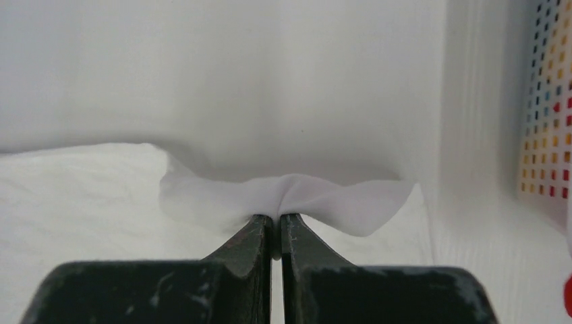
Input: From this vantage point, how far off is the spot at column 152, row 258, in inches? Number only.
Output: 10.6
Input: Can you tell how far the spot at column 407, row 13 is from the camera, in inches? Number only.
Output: 9.9
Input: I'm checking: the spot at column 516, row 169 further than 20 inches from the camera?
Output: nope
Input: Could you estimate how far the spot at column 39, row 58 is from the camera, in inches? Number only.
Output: 11.0
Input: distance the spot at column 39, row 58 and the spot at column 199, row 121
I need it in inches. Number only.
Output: 6.8
